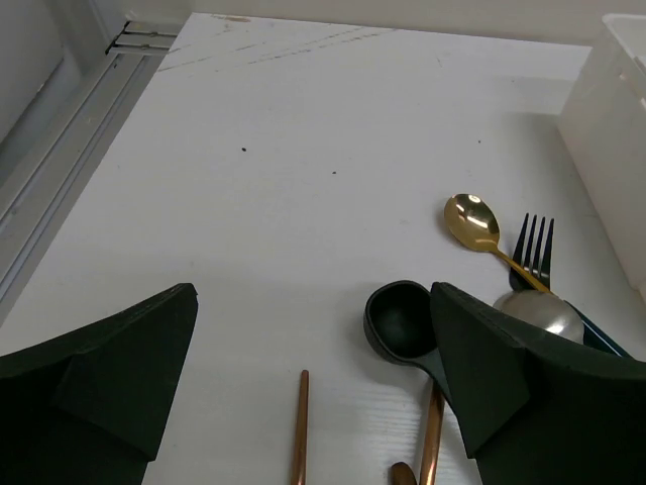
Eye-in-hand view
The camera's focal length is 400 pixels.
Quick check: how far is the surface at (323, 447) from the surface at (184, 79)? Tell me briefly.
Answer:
They're about 36.0 cm apart.
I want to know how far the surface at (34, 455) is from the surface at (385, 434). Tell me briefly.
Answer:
roughly 17.7 cm
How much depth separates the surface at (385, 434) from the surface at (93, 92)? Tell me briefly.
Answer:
19.2 cm.
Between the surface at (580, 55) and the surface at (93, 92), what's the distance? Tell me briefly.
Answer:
Best guess: 53.9 cm.
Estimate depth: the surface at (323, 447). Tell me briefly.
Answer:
20.7 cm.
